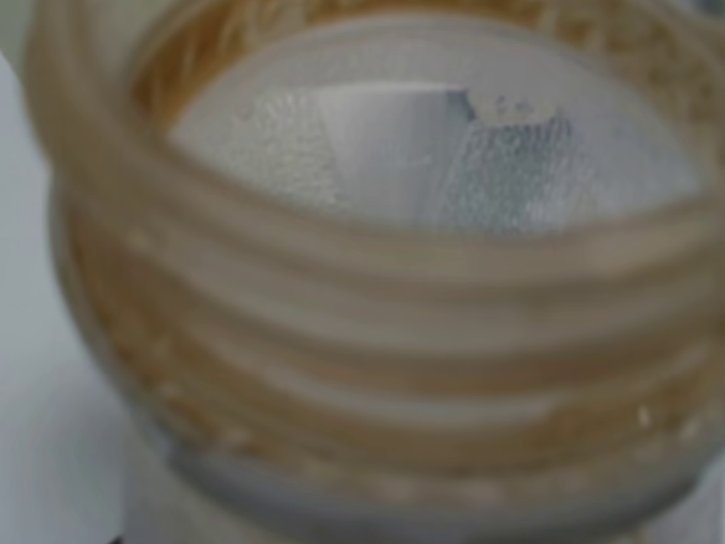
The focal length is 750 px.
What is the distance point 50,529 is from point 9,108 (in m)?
0.169

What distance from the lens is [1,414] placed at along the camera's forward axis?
0.730 ft

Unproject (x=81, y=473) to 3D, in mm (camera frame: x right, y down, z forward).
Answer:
(-80, 57, 213)

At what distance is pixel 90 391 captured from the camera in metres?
0.228

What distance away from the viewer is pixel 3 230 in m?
0.261

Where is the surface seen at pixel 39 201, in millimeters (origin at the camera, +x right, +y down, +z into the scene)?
(-115, -25, 269)

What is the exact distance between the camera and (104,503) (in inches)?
8.23

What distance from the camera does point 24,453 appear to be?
21.6cm

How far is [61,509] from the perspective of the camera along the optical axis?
0.207 m

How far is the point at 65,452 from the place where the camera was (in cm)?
21.7

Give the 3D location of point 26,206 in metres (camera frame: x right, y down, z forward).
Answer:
(-0.119, -0.023, 0.267)

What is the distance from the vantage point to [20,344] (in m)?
0.236

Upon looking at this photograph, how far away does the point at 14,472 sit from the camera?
212mm
